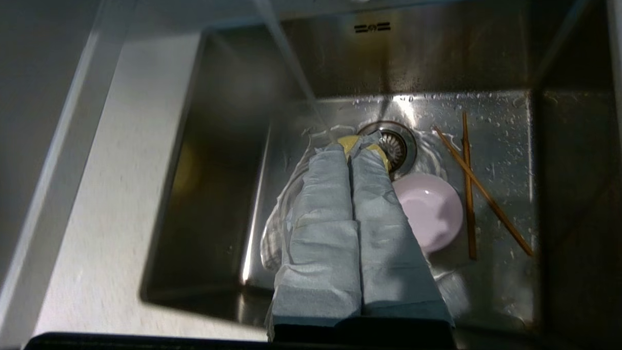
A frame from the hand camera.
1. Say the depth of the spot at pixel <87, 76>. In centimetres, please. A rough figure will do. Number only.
51
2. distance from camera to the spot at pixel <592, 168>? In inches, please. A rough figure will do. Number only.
13
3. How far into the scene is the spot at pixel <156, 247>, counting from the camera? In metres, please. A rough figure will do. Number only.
0.42
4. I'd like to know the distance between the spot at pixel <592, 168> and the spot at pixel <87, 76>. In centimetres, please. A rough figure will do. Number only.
68
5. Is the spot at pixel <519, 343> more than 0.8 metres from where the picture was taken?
No
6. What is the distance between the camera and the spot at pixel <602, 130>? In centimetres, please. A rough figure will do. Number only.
33
